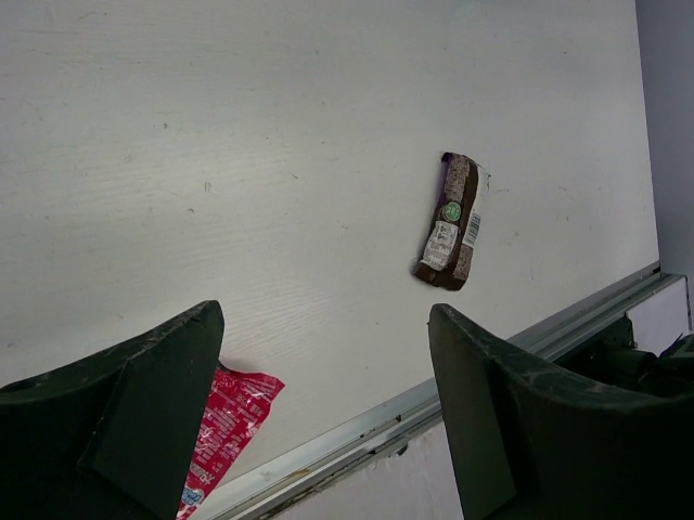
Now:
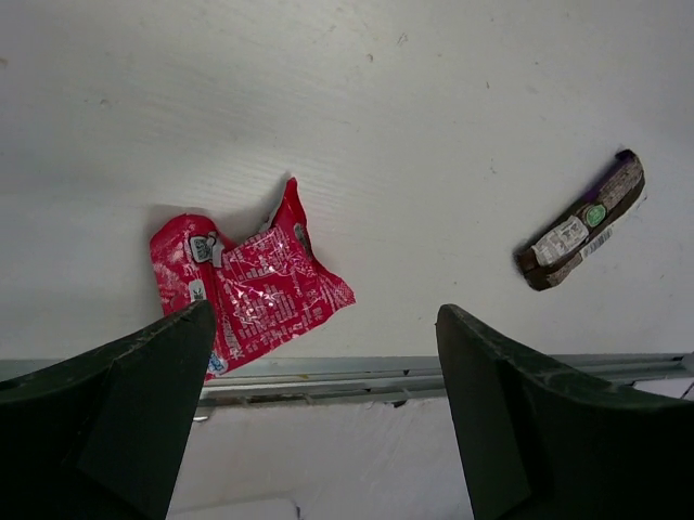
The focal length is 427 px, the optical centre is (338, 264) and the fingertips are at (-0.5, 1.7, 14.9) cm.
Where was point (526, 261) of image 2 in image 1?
[425, 274]
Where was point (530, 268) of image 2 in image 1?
[433, 277]
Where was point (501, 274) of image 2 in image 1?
[414, 294]
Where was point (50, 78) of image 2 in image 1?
out of view
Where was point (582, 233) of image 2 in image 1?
[452, 229]
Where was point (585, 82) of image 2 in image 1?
[373, 131]
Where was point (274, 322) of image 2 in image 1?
[224, 436]
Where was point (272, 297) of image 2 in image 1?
[210, 417]
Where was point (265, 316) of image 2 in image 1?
[213, 436]
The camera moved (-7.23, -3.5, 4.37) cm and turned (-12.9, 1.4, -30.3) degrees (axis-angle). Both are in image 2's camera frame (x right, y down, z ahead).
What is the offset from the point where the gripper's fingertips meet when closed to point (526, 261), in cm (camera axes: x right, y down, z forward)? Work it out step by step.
Match in image 1: (425, 274)
Lens distortion: small
With the camera's turn undone = (425, 274) rotated by (12.9, -1.4, 30.3) degrees = (423, 222)
Disparity in x = 423 - 526 = -103 px
Pixels from centre = 423 - 338 = 85 px
Depth = (focal length · move right - pixels from centre · move ahead) / disparity = (427 · (-7.23) - 85 · 4.37) / (-103) = (-3087.21 - 371.45) / (-103) = -3458.66 / (-103) = 33.6 cm
Right of the camera = (x - centre x) · depth / focal length = (526 - 338) · 33.6 / 427 = 14.8 cm
Down from the camera = (y - centre y) · depth / focal length = (261 - 264) · 33.6 / 427 = -0.2 cm
From the fingertips = (right, down, depth) - fingertips = (14.8, -0.2, 33.6) - (-0.5, 1.7, 14.9) = (15.3, -1.9, 18.7) cm
Between the fingers? no
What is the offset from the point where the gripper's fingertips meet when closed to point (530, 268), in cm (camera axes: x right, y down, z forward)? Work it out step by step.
Match in image 1: (433, 277)
Lens distortion: small
With the camera's turn undone = (433, 277) rotated by (12.9, -1.4, 30.3) degrees = (428, 229)
Disparity in x = 428 - 530 = -102 px
Pixels from centre = 428 - 338 = 90 px
Depth = (focal length · move right - pixels from centre · move ahead) / disparity = (427 · (-7.23) - 90 · 4.37) / (-102) = (-3087.21 - 393.3) / (-102) = -3480.51 / (-102) = 34.1 cm
Right of the camera = (x - centre x) · depth / focal length = (530 - 338) · 34.1 / 427 = 15.3 cm
Down from the camera = (y - centre y) · depth / focal length = (268 - 264) · 34.1 / 427 = 0.3 cm
From the fingertips = (right, down, depth) - fingertips = (15.3, 0.3, 34.1) - (-0.5, 1.7, 14.9) = (15.8, -1.4, 19.2) cm
Between the fingers? no
